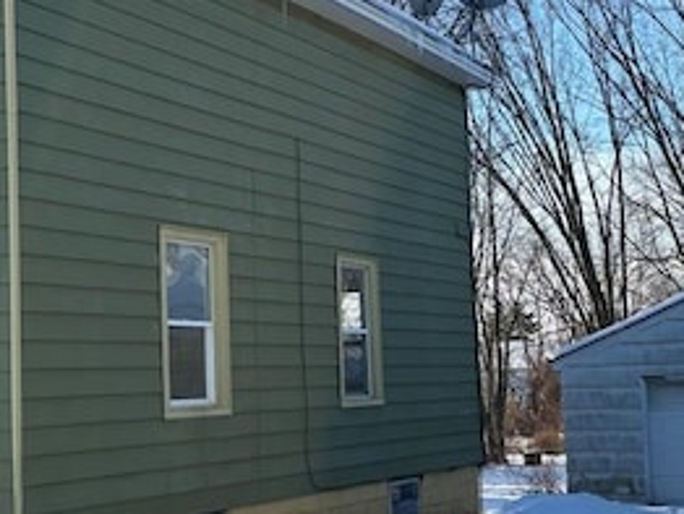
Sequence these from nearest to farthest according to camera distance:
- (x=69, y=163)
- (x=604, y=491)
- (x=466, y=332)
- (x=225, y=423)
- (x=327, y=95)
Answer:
(x=69, y=163) → (x=225, y=423) → (x=327, y=95) → (x=466, y=332) → (x=604, y=491)

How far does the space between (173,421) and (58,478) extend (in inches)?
55.9

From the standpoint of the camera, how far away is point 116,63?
28.8ft

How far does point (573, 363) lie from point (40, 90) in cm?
1322

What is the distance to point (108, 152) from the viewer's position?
8.62m

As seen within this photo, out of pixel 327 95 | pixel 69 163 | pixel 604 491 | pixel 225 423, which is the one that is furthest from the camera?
pixel 604 491

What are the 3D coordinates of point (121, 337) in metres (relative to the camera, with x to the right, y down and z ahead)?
(-1.60, 0.59, 8.63)

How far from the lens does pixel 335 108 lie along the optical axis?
11940 millimetres

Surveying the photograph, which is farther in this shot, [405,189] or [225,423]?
[405,189]

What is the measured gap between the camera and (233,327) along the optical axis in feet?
32.6

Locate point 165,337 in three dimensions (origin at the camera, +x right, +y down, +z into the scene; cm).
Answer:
(-135, 62, 915)

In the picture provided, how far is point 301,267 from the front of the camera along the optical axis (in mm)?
11042

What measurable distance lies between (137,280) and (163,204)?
68 centimetres

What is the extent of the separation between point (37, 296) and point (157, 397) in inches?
62.6

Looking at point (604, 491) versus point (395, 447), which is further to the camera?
point (604, 491)

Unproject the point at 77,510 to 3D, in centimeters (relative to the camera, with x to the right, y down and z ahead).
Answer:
(-177, 170, 791)

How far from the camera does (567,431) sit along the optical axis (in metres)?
19.6

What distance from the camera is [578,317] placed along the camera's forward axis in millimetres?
30048

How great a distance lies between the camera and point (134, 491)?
28.0 feet

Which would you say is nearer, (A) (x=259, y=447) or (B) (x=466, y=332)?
(A) (x=259, y=447)

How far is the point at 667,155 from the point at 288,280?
19.6 meters

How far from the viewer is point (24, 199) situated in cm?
769

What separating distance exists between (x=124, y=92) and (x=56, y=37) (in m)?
0.81
